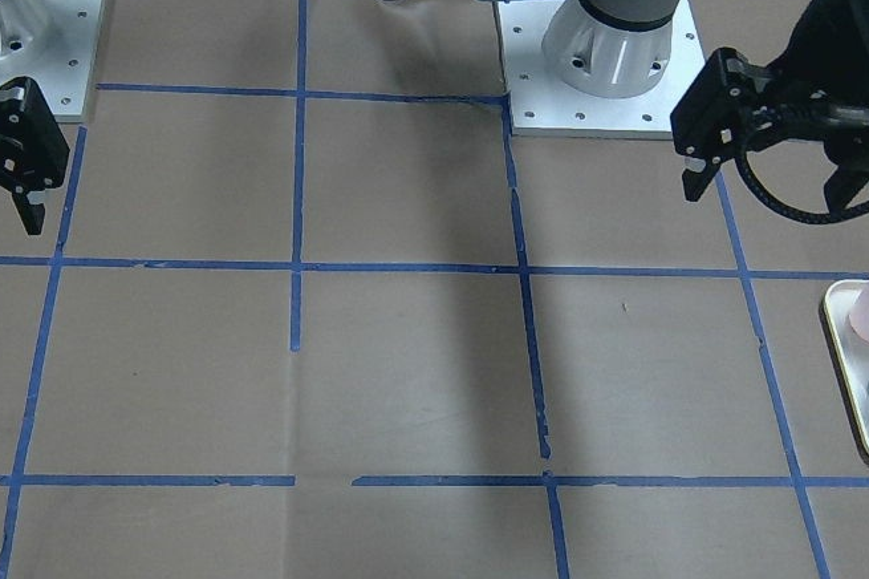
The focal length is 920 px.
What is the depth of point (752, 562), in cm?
83.5
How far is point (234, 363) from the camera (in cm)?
90.8
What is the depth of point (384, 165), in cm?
104.4
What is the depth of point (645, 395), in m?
0.912
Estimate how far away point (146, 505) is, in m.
0.835
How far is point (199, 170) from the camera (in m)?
1.031
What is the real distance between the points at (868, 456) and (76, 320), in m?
0.788
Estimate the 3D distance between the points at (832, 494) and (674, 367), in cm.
18.5
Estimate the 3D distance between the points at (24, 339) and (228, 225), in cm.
24.0
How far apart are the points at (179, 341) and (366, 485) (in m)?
0.237
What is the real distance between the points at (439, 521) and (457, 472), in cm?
5.2
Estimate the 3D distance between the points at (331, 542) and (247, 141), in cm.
47.3
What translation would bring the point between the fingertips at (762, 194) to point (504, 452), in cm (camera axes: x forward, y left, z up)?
30.0, 11.6, -19.6
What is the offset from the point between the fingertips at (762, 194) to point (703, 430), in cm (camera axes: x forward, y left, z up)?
32.2, -8.1, -17.8
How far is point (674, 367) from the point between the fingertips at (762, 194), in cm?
38.2
